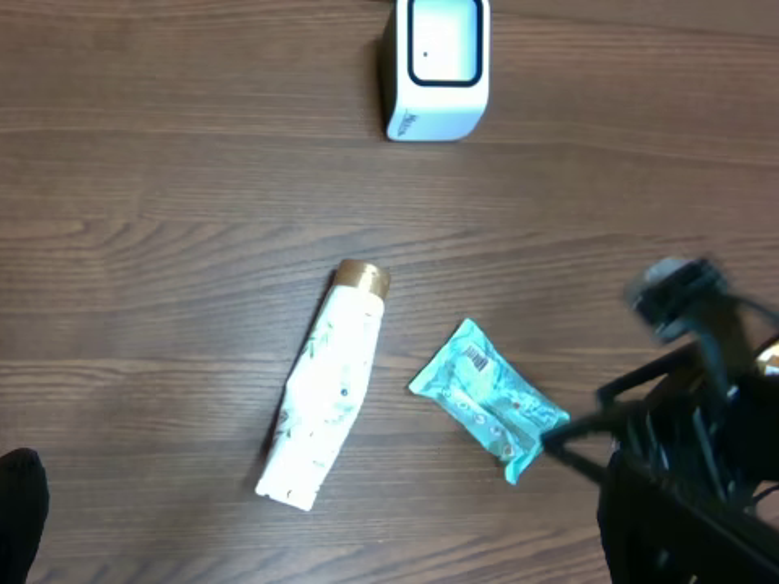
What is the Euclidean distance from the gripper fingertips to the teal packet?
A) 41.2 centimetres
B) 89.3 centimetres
A
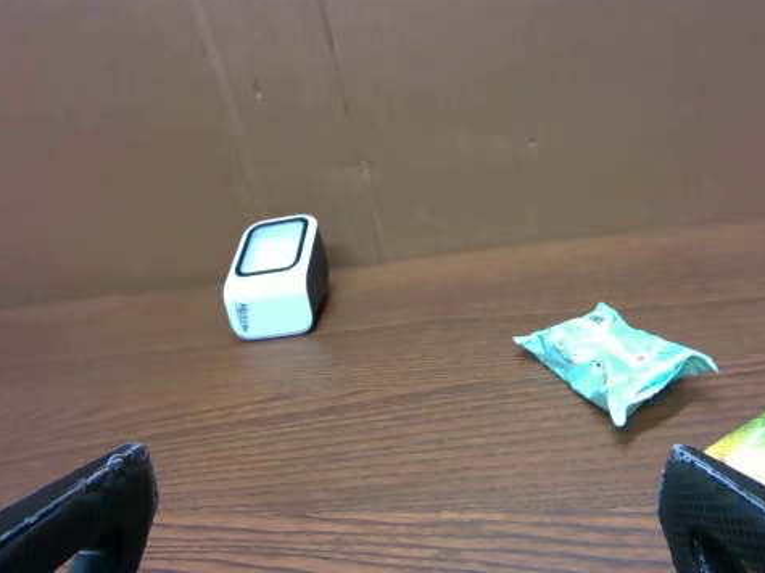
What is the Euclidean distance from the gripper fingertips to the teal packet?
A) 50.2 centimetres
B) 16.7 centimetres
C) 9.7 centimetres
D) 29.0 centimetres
D
